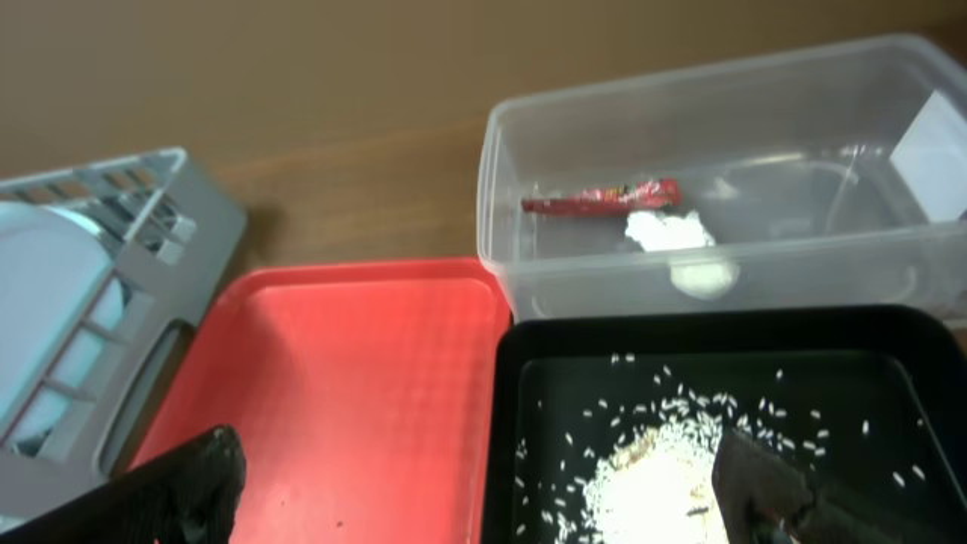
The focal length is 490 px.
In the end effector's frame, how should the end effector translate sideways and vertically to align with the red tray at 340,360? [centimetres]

12.0 cm left and 17.2 cm down

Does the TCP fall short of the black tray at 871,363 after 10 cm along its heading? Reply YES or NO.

YES

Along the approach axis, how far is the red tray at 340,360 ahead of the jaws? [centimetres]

27.6 cm

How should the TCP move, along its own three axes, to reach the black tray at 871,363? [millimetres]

253 mm right, 114 mm down and 191 mm forward

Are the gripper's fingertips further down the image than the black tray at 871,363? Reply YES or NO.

YES

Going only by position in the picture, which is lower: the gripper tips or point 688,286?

the gripper tips

